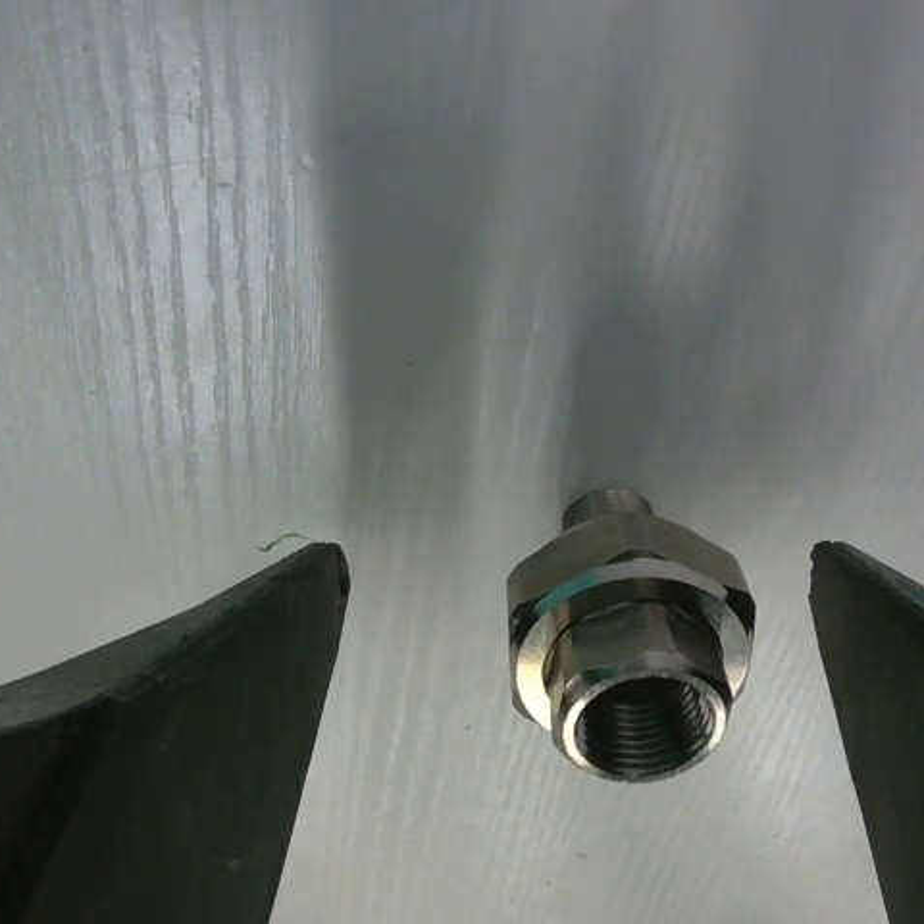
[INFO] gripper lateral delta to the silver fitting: 0.9 cm to the right
